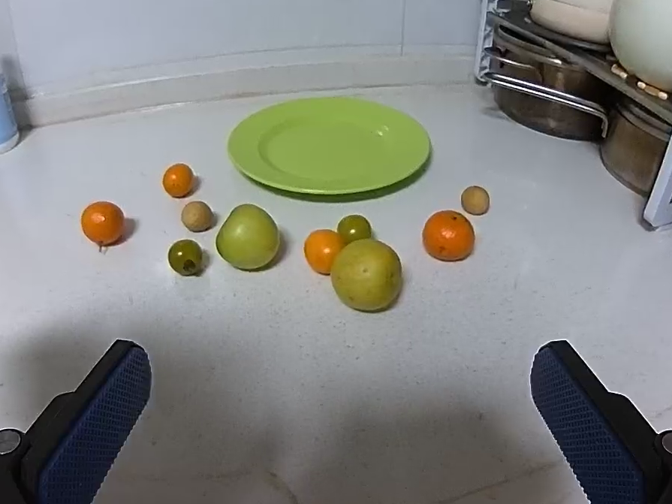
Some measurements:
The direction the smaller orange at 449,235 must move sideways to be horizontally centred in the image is left.
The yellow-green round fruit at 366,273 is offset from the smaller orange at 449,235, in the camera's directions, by 0.07 meters to the left, 0.02 meters down and 0.05 meters back.
